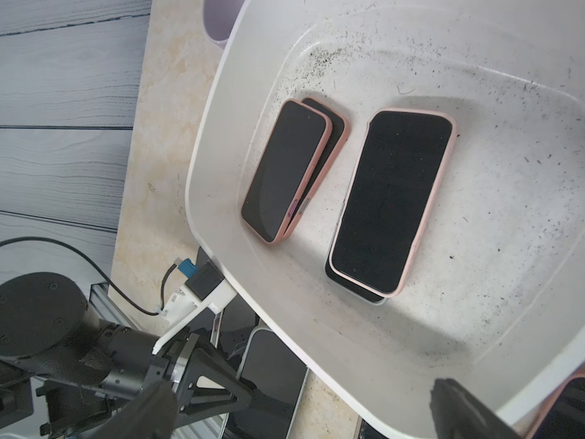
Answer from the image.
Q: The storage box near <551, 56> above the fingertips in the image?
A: yes
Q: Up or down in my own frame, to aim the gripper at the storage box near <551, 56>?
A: up
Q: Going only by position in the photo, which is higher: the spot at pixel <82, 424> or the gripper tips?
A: the gripper tips
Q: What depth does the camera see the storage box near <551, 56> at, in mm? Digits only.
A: 195
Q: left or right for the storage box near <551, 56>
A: right
